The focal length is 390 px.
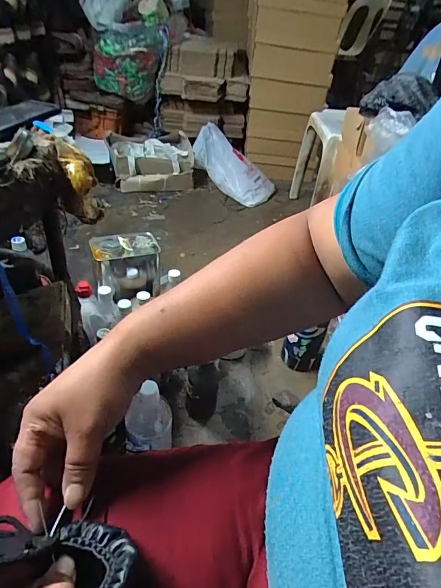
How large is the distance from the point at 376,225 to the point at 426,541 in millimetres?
180

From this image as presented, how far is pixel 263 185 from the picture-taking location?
1732 mm

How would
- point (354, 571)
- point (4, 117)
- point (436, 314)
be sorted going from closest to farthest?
point (354, 571) → point (436, 314) → point (4, 117)

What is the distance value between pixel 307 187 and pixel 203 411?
4.419 feet

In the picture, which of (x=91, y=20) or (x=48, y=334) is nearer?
(x=48, y=334)

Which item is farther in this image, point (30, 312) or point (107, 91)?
point (107, 91)

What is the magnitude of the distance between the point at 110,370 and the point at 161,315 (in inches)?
2.21

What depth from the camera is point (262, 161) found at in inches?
74.01

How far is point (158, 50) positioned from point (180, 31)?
182 millimetres

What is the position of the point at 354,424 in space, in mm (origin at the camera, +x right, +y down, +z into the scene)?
(54, 53, 160)

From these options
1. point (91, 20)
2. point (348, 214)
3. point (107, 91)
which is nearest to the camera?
point (348, 214)

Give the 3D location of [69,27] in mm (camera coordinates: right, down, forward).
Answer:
(-641, -1133, 1675)

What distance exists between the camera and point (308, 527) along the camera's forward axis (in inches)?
7.50

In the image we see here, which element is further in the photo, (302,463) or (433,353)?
(302,463)

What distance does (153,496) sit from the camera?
0.986 ft

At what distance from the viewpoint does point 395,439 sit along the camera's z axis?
141 mm

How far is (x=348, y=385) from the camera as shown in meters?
0.18

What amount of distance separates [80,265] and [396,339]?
120.8 cm

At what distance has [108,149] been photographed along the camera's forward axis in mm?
1671

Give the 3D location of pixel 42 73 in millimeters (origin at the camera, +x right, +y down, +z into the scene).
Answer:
(-674, -832, 1491)

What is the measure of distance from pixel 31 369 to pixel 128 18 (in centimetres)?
159.8

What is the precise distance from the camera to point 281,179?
1934mm

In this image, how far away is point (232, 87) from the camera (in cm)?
170.1
